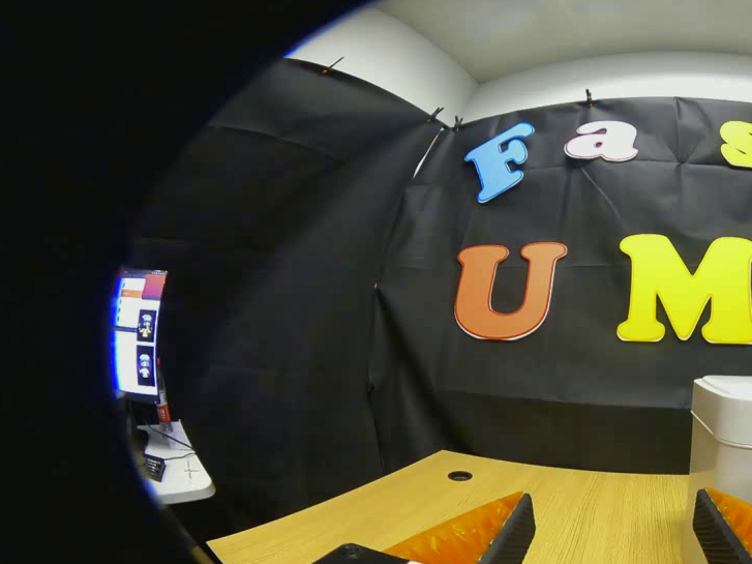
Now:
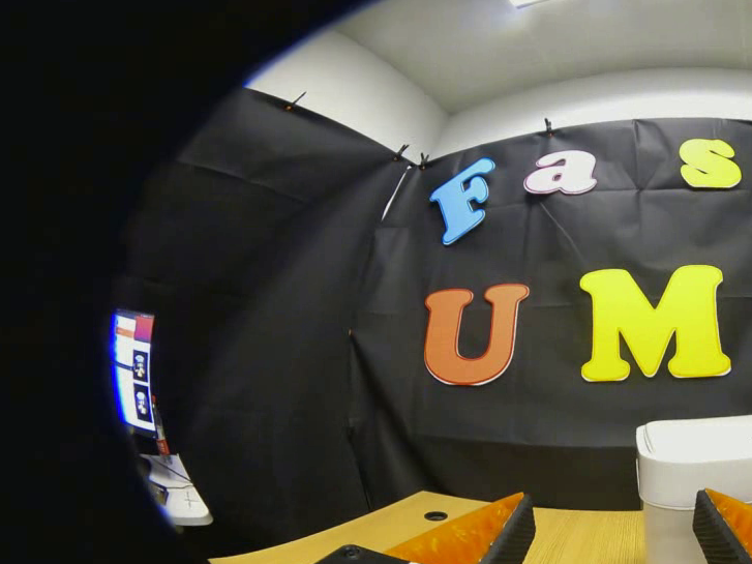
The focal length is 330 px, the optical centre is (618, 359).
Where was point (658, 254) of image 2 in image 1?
[697, 224]
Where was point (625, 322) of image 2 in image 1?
[662, 285]
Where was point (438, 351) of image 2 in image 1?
[469, 305]
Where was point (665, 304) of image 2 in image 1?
[702, 272]
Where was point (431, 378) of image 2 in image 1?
[461, 332]
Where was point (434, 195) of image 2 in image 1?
[470, 155]
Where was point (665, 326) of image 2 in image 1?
[701, 292]
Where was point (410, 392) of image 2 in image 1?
[437, 346]
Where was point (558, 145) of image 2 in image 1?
[598, 115]
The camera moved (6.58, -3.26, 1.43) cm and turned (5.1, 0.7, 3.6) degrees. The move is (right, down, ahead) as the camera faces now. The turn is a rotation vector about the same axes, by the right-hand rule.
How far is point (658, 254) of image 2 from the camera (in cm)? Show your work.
Match in image 1: (697, 224)
Lens distortion: too large to triangulate
Estimated depth: about 74.2 cm
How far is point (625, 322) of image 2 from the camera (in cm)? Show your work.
Match in image 1: (662, 285)
Lens distortion: too large to triangulate
Estimated depth: about 71.4 cm
